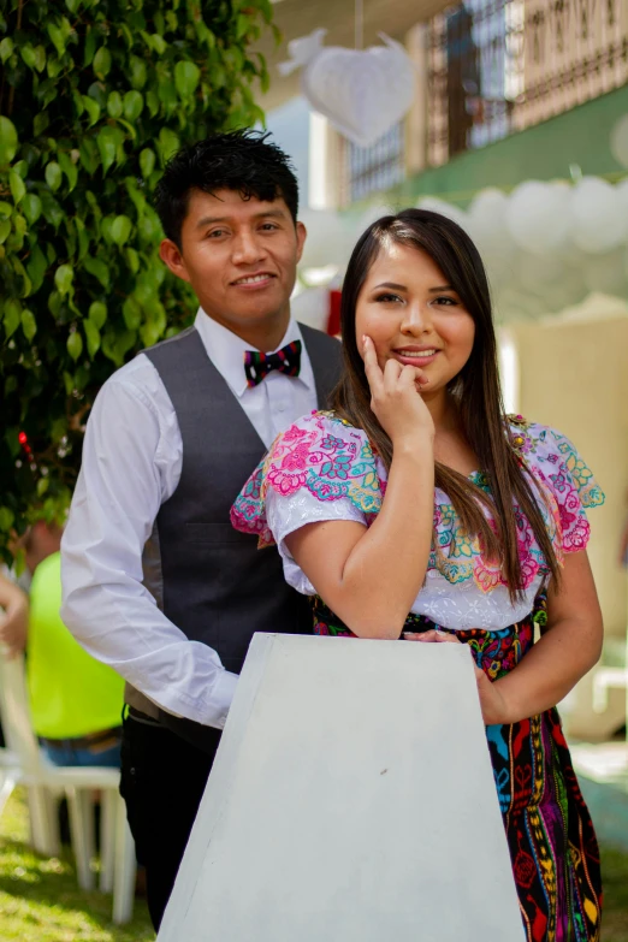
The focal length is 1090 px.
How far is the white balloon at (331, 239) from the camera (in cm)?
413.7
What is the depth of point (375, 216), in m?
3.879
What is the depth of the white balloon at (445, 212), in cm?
411.3
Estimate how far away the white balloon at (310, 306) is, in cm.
327.0
